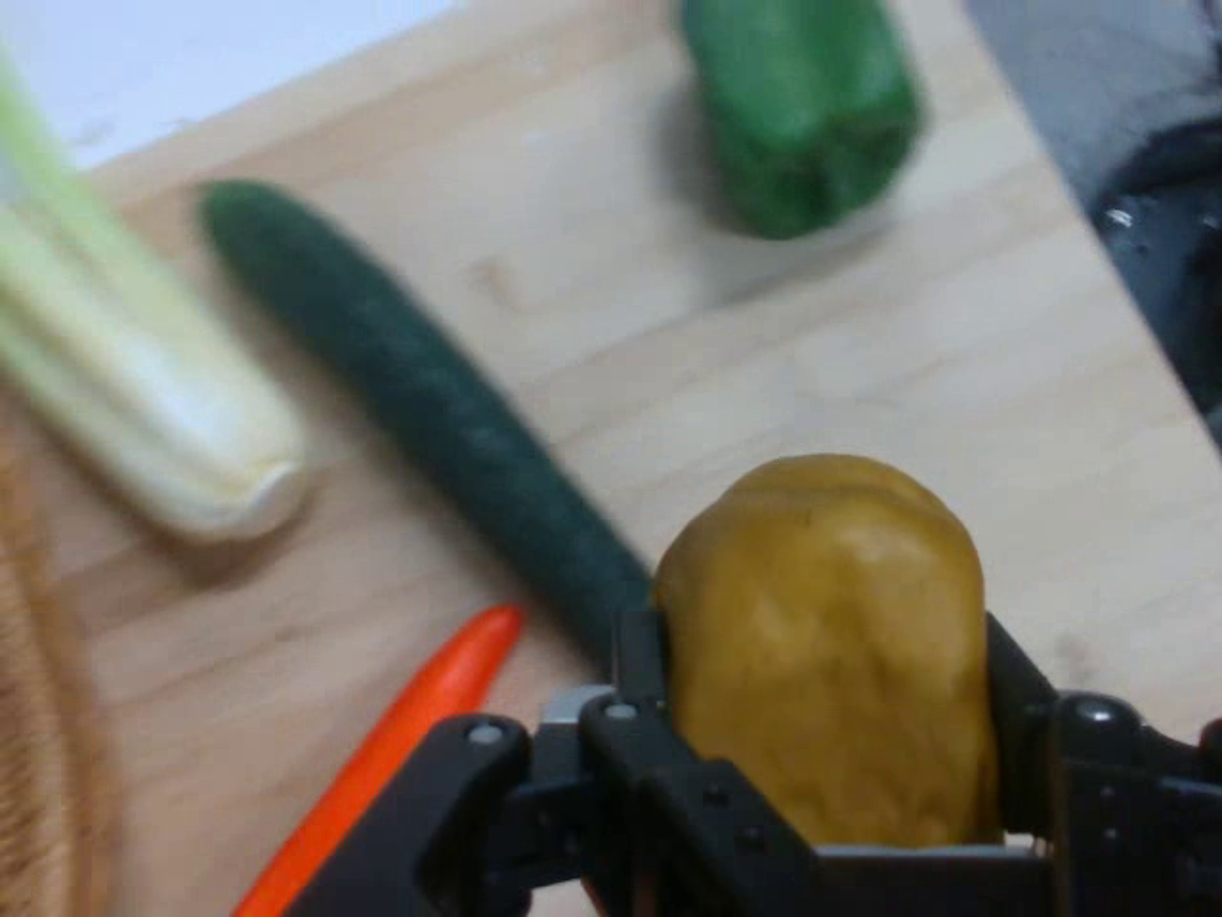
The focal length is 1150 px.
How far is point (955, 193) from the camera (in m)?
0.39
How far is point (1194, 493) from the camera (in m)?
0.37
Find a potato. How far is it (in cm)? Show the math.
Position in the image: (827, 640)
Opposite edges: (671, 664), (986, 643)
Size in pixels = √((986 − 671)² + (664 − 643)²) = 316 px
Real size ≈ 4.1 cm
Depth = focal length × real size / size in pixels = 1150 × 4.1 / 316 = 14.9 cm
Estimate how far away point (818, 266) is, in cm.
38.7
